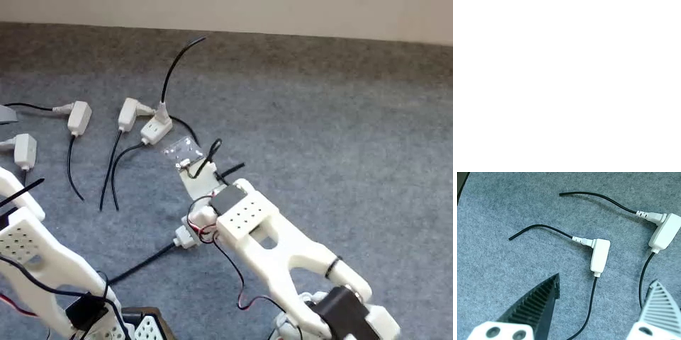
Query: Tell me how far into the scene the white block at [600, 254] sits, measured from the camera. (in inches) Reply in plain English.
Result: The depth is 9 inches.
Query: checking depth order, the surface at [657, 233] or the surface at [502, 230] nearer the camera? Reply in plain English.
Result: Pretty sure it's the surface at [657, 233].
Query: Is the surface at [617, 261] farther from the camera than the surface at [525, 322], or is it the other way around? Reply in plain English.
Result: My answer is the surface at [617, 261].
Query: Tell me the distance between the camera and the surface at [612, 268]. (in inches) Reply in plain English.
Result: Estimated at 10 inches.
